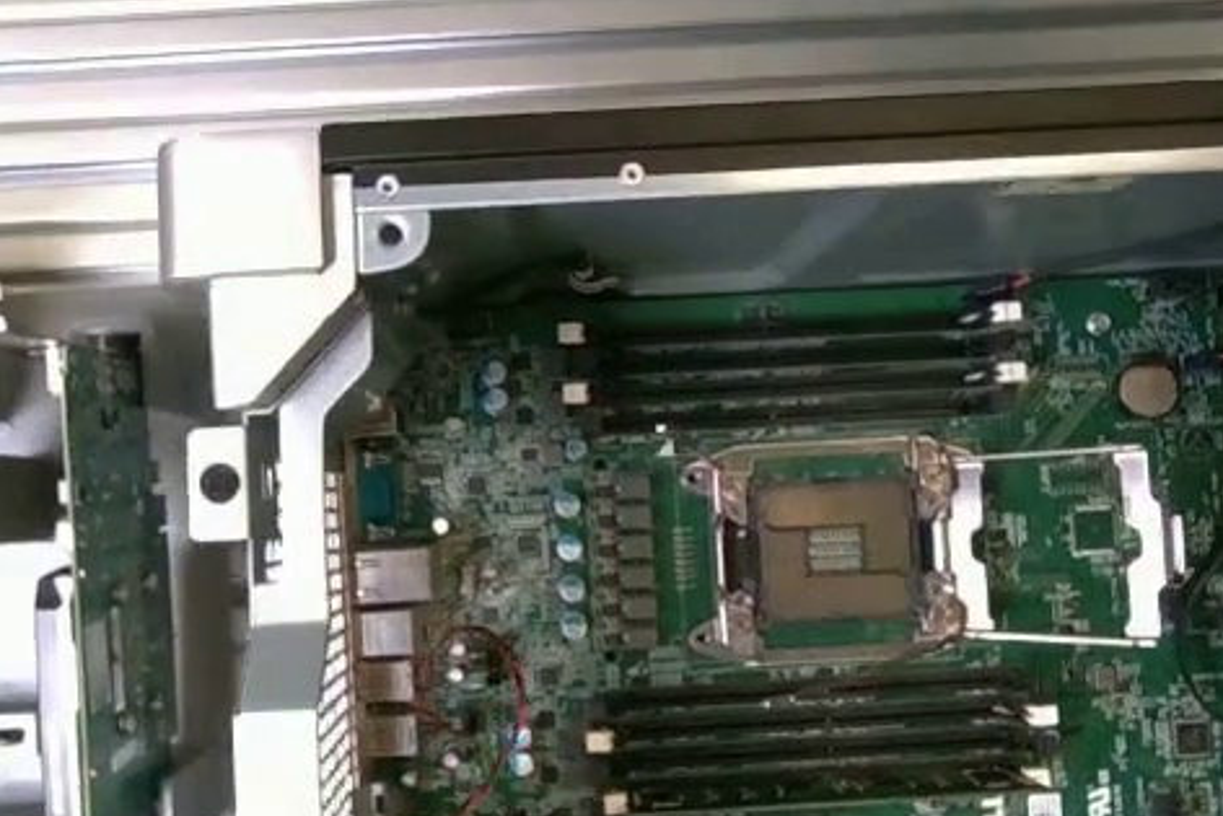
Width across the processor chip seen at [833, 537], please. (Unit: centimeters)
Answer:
Around 5.5 cm across.
